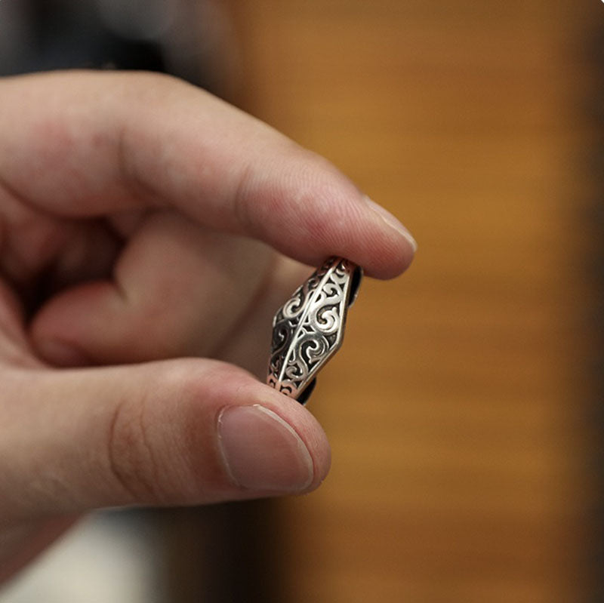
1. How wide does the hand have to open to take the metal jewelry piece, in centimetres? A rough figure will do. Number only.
1
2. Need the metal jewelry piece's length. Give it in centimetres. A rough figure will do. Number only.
2
